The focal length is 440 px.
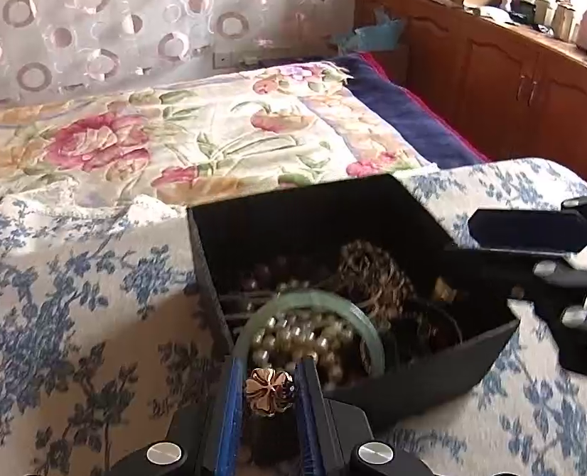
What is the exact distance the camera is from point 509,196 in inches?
14.35

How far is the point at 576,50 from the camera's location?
1.232 m

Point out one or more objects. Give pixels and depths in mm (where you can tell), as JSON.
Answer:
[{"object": "small gold flower-shaped ornament", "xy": [268, 393], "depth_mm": 118}, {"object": "bedspread", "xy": [22, 347], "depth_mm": 216}, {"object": "black open box", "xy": [448, 368], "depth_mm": 176}, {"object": "green bangle", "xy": [306, 308]}]

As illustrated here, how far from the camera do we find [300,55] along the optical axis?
206.3cm

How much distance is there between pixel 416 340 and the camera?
0.727ft

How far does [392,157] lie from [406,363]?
2.661ft

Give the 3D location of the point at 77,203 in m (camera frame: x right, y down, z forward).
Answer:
(-0.423, -0.073, 0.786)

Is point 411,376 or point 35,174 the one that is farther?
point 35,174

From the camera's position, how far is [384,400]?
172mm

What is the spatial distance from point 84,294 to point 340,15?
217.5 cm

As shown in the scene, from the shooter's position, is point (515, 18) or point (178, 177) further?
point (515, 18)

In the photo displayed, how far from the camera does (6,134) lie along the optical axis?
1003 mm

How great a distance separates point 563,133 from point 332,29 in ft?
4.262

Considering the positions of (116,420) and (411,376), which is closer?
(411,376)

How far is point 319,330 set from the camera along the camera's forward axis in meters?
0.208

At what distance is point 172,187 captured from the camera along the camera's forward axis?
801mm

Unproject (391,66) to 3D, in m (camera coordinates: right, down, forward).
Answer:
(0.431, -0.752, 1.777)

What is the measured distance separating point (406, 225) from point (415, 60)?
1790 millimetres
